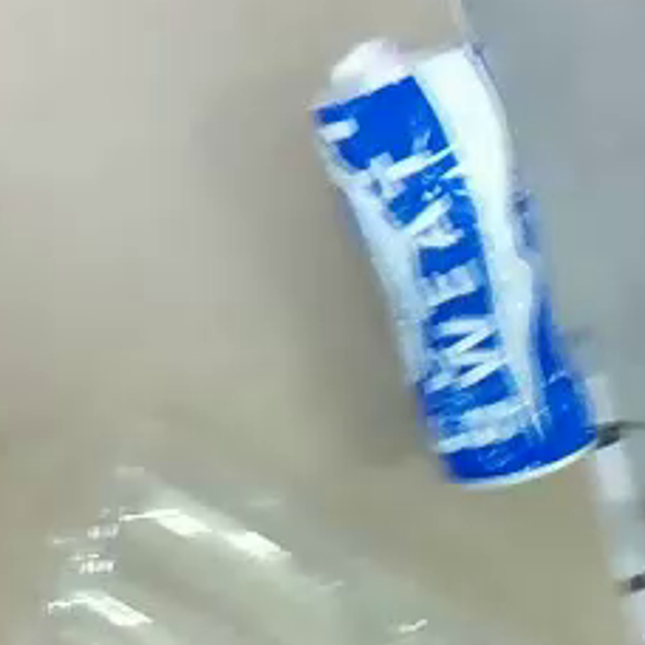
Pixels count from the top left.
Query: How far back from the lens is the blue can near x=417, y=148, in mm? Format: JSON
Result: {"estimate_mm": 264}
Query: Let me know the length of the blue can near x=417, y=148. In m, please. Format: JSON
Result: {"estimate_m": 0.130}
